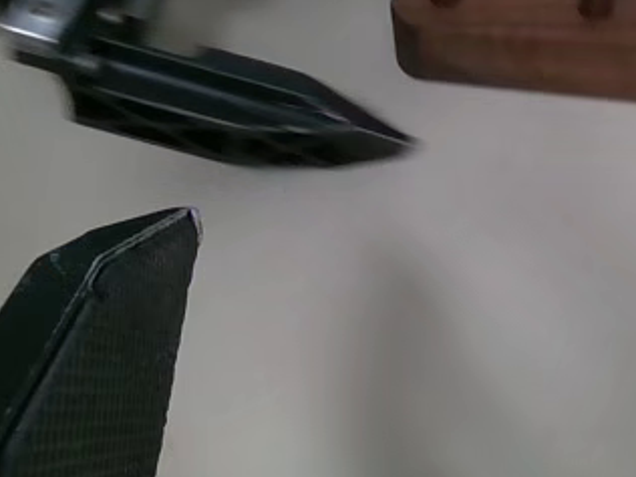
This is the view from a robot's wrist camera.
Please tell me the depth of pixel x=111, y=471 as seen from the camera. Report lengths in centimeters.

7.7 cm from the camera.

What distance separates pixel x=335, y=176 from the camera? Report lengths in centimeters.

Estimated at 18.2 cm.

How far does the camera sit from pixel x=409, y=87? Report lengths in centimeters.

19.6 cm from the camera.

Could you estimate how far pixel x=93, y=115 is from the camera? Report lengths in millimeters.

Pixel x=93, y=115 sits about 179 mm away.

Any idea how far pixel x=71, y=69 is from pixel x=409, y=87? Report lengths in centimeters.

It's about 7.9 cm.

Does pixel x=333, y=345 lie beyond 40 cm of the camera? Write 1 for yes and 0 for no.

0

